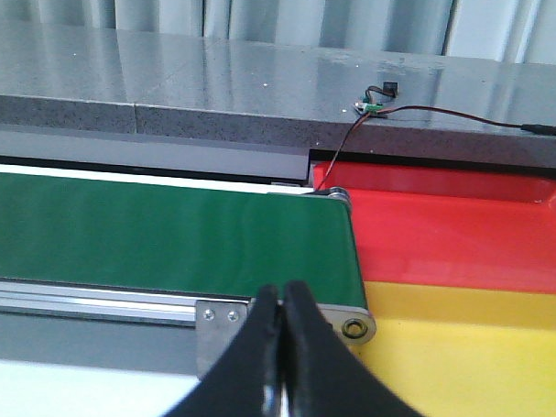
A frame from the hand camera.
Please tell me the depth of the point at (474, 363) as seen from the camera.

34.3cm

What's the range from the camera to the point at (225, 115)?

55.6cm

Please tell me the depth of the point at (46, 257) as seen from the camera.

31.4cm

